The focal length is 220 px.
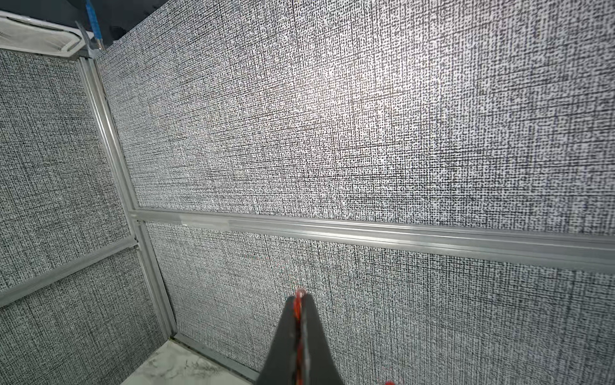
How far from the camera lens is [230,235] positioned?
22.96 inches

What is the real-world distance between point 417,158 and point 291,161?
222 mm

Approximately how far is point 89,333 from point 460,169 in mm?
1070

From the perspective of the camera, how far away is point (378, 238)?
35.1 centimetres

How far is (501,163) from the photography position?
0.28m

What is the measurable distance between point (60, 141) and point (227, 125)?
553mm

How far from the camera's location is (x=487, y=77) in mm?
267

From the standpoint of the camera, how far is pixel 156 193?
70.0 centimetres

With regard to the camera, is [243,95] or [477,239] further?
[243,95]

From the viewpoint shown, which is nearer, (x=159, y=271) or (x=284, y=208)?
(x=284, y=208)

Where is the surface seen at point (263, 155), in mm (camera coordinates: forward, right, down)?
(462, -78, -64)

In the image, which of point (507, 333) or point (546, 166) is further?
point (507, 333)

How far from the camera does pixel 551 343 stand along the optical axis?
306 millimetres

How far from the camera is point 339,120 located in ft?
1.21

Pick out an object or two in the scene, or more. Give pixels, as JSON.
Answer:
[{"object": "wire", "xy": [297, 306]}]

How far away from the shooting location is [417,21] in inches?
11.37

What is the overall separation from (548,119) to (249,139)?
0.46 metres

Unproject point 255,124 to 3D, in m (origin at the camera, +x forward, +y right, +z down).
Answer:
(0.453, -0.093, -0.122)
